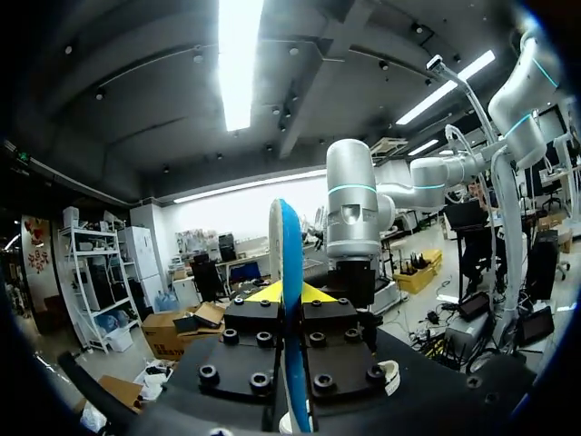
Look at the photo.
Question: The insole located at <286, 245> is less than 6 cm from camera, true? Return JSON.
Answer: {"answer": false}

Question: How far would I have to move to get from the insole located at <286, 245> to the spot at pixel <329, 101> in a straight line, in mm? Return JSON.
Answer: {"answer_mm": 4055}

